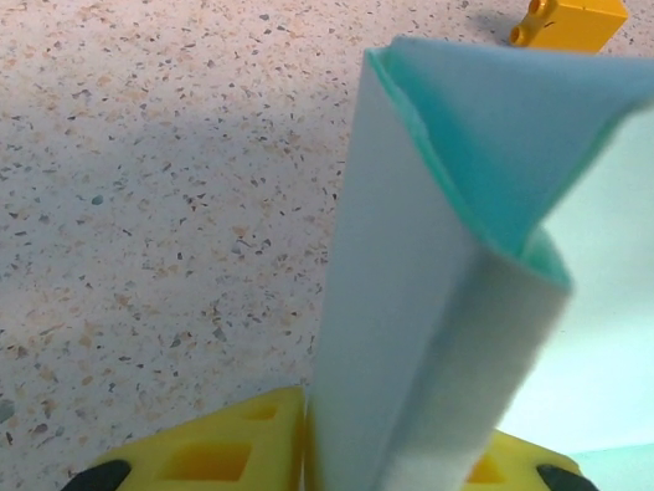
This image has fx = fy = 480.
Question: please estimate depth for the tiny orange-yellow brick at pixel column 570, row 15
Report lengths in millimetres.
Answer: 212 millimetres or so.

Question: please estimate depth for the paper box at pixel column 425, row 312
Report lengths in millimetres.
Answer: 48 millimetres or so.

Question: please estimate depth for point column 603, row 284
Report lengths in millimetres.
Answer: 113 millimetres or so.

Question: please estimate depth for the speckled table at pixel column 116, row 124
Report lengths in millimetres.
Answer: 162 millimetres or so.

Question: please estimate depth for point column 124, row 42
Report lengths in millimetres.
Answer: 180 millimetres or so.

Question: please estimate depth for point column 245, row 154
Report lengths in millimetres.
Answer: 169 millimetres or so.

